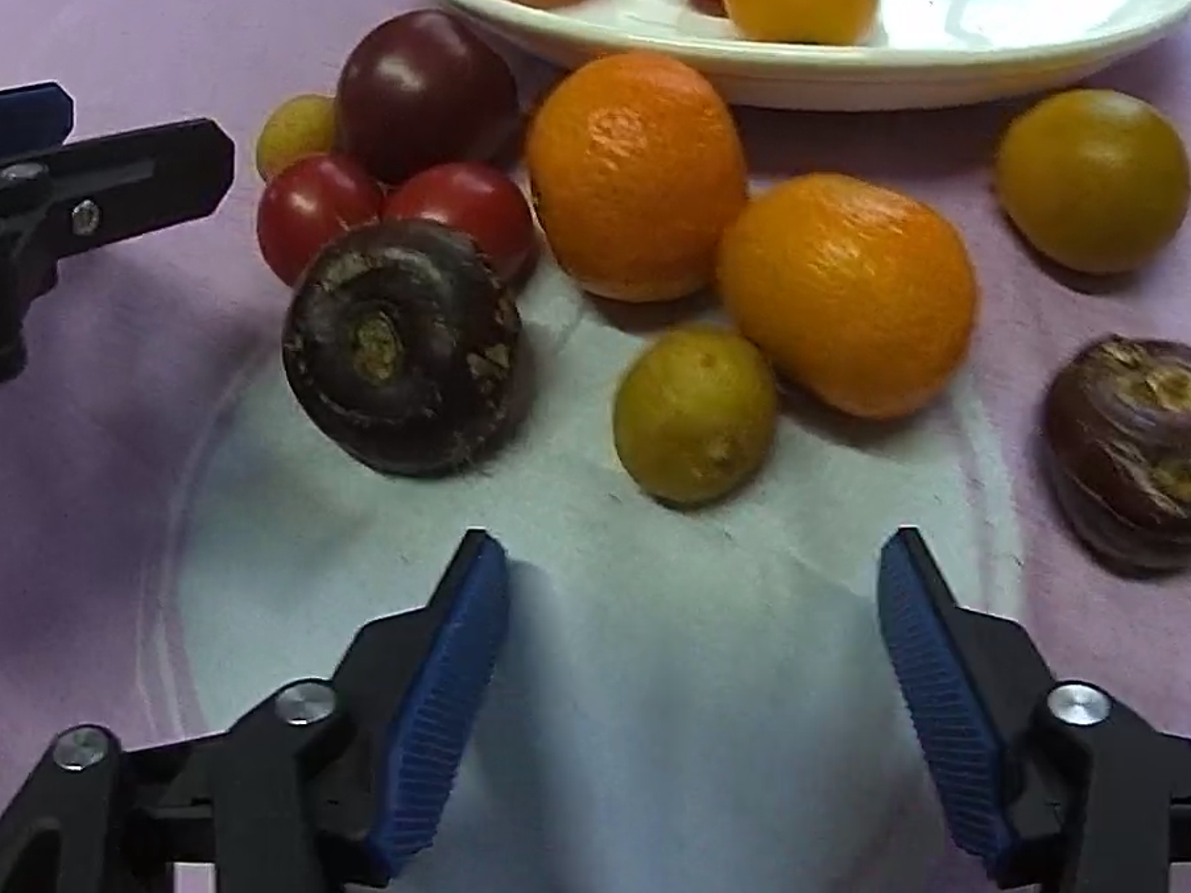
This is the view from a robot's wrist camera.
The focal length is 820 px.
To tow the small yellow fruit at column 694, row 416 farther from the dark wrinkled fruit at column 401, row 343, which way should the robot drag it, left or right?
right
A pointer held at the dark wrinkled fruit at column 401, row 343 should indicate the small yellow fruit at column 694, row 416. Which way in the image does it aim horizontally, right or left?
right
